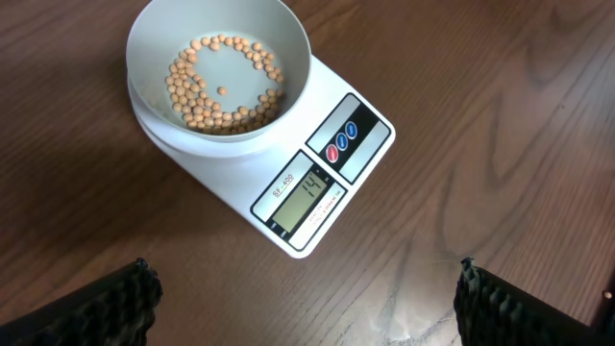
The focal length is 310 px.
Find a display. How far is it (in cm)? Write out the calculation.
Location: (310, 188)
Edges: (280, 226), (319, 178)
Span in the image = √((319 − 280)² + (226 − 178)²) = 62 px
True span ≈ 5.2 cm
Distance = focal length × true span ÷ span in the image = 310 × 5.2 ÷ 62 = 26.0 cm
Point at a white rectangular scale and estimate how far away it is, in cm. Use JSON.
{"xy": [289, 185], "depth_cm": 26.1}
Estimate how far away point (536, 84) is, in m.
0.359
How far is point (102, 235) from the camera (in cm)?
24.6
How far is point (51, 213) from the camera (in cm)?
24.3
